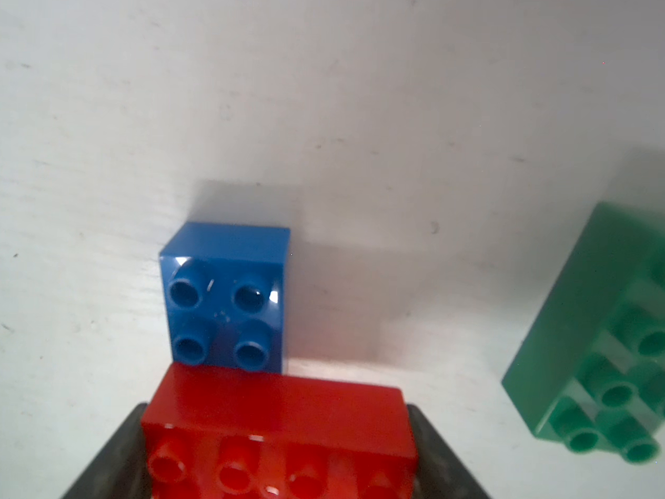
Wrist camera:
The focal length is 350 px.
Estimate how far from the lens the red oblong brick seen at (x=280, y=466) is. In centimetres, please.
Somewhere near 8.2 cm.

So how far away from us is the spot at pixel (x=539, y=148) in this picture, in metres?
Somewhere near 0.099 m.

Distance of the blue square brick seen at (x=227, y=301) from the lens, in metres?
I'd say 0.086 m.

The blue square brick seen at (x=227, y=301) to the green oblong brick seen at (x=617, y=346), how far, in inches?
roughly 4.0 in

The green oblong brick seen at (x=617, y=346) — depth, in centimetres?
Estimated at 10.6 cm.

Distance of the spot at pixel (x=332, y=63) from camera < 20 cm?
Yep.

